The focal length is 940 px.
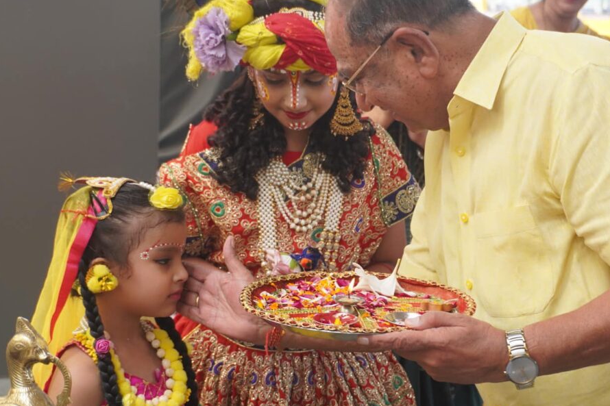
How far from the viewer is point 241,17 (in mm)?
2727

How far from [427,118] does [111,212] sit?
0.83m

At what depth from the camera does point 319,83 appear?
269 centimetres

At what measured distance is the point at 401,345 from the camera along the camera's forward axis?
1729 mm

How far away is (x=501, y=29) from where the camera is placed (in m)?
1.94

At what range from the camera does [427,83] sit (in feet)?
6.55

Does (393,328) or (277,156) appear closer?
(393,328)

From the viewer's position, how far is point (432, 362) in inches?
68.4

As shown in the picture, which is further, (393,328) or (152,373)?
(152,373)

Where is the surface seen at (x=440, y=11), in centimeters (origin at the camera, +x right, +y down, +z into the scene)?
(28, -39, 194)

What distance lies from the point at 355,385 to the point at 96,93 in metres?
2.13

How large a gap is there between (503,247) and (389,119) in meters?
1.89

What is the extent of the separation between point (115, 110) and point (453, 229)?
245 cm

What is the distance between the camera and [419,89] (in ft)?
6.57

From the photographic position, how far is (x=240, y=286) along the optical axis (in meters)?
2.41

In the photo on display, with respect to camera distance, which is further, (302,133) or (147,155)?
(147,155)

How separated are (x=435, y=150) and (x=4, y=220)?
2582 millimetres

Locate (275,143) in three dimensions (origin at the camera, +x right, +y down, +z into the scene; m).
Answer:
(-0.08, -0.17, 2.75)

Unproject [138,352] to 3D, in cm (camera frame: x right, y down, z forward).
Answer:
(-42, 38, 239)

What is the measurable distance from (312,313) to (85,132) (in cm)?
253

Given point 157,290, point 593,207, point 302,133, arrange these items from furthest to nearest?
point 302,133, point 157,290, point 593,207

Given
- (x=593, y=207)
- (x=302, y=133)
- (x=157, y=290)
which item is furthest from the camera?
(x=302, y=133)

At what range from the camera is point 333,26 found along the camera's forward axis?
2.06 m
